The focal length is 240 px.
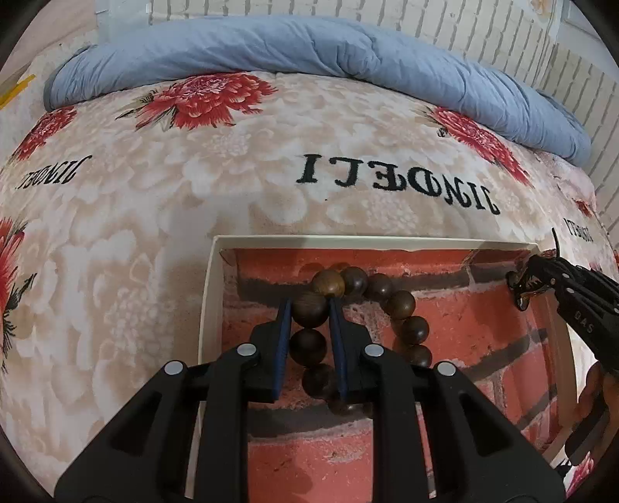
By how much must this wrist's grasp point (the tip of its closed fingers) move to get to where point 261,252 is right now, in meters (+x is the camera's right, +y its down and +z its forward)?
(-0.029, -0.031, 0.015)

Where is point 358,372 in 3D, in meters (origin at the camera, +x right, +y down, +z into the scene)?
(0.015, 0.039, 0.066)

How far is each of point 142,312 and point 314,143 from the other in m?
0.24

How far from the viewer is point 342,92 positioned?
1.246ft

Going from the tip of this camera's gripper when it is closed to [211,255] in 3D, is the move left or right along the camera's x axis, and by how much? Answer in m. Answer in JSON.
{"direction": "left", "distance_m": 0.053}

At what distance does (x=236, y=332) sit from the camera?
132 mm

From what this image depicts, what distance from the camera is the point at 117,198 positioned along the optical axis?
0.18 metres

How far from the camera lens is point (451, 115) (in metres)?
0.45

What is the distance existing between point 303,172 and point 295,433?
21.5 centimetres

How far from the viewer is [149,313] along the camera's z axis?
0.422ft

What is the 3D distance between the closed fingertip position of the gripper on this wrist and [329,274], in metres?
0.02

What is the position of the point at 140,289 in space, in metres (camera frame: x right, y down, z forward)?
(-0.120, 0.031, 0.136)

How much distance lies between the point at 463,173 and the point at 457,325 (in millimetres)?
239

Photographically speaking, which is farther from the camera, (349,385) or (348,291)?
(348,291)

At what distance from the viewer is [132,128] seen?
25.8 centimetres

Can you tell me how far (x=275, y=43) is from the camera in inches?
14.38

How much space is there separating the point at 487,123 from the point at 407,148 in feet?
1.48

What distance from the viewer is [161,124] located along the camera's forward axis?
0.861 ft

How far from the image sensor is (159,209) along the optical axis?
0.18m

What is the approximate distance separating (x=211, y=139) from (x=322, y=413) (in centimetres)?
28.7

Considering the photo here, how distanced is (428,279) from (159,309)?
0.655 feet

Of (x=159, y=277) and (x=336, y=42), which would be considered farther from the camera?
(x=336, y=42)

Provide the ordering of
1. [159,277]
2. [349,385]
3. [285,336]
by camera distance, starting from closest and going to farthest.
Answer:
[349,385] < [285,336] < [159,277]

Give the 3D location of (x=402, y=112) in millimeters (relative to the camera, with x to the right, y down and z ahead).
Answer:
(175, -250, 373)

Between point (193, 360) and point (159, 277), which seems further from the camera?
point (159, 277)

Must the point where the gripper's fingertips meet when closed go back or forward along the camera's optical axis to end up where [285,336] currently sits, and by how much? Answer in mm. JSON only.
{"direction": "back", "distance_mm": 42}

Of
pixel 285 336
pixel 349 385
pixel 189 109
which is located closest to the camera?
pixel 349 385
